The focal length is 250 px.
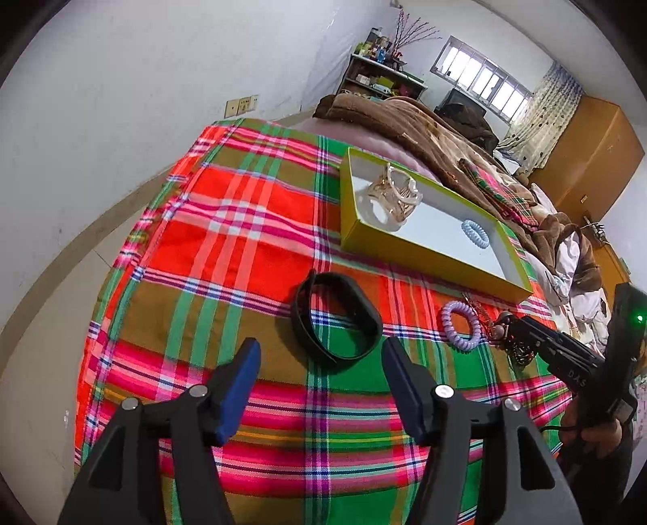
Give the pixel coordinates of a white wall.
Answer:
[121, 101]

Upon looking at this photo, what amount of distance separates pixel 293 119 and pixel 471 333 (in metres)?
1.802

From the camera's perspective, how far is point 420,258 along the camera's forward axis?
204 mm

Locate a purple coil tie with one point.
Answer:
(461, 327)

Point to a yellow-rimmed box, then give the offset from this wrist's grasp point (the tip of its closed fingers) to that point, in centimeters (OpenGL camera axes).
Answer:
(425, 258), offset (9.3, 5.1, -7.3)

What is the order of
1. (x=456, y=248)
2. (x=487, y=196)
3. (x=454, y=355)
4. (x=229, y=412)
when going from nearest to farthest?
(x=229, y=412)
(x=454, y=355)
(x=456, y=248)
(x=487, y=196)

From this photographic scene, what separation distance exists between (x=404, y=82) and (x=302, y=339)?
2.506m

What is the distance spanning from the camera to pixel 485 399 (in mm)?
162

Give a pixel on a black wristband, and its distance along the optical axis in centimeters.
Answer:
(336, 319), 16.6 centimeters

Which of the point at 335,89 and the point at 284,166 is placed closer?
the point at 284,166

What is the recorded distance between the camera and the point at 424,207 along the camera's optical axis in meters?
0.307

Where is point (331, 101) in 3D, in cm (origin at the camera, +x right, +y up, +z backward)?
(2.8, 41.1, -47.3)

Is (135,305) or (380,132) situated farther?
(380,132)

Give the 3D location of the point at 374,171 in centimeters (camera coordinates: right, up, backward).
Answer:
(7.0, 13.6, -29.1)

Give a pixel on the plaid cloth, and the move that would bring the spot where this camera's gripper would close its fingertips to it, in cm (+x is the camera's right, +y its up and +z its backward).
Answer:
(227,226), offset (-6.9, 7.3, -4.4)

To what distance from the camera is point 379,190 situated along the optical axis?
251 mm

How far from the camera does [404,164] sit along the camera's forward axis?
472 mm

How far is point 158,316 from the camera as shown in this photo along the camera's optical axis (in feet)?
0.403

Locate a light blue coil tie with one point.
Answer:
[475,234]

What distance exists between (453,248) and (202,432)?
0.997 ft

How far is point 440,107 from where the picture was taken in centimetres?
179.7

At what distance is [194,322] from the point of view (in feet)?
0.424

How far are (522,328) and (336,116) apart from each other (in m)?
0.515
